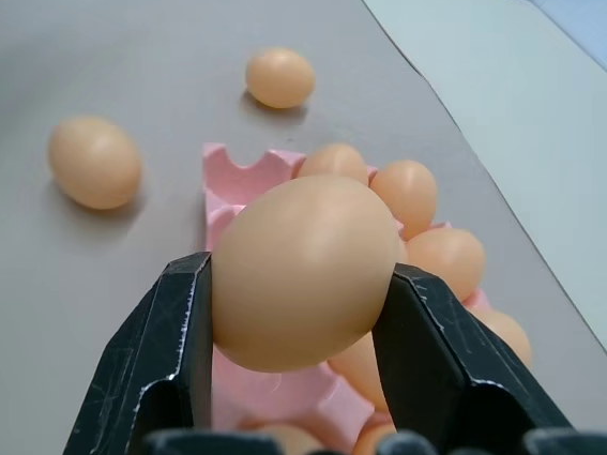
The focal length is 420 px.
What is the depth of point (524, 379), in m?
0.06
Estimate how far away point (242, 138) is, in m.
0.28
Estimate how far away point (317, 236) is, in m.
0.08
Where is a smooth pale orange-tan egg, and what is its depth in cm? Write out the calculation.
Pixel: (451, 255)
Edges: (420, 234), (481, 278)
Size in the image = sqrt((481 - 420)**2 + (278 - 234)**2) = 75 px
True size ~ 3.6 cm
Distance = focal length * true size / size in the image = 420 * 3.6 / 75 = 20.2 cm
